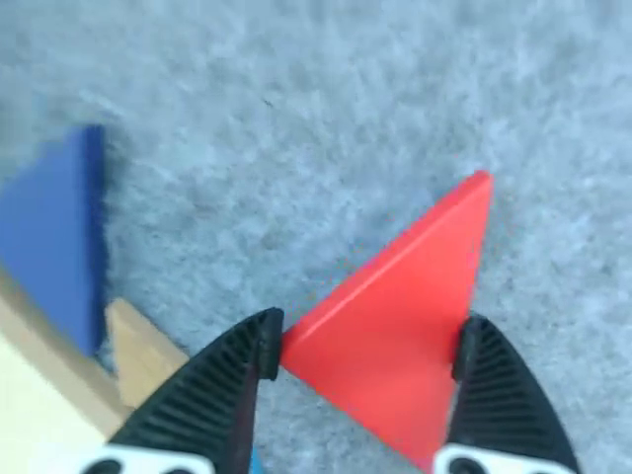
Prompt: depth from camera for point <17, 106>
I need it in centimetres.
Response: It's about 11.1 centimetres away.

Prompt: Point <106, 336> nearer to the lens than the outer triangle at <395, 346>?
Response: no

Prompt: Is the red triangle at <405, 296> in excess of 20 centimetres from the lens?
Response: no

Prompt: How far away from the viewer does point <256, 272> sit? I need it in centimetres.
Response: I'd say 12.3 centimetres.

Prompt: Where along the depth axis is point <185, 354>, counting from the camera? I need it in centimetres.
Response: 13.5 centimetres from the camera.

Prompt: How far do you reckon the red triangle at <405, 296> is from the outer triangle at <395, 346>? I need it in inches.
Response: The distance is about 0.6 inches.

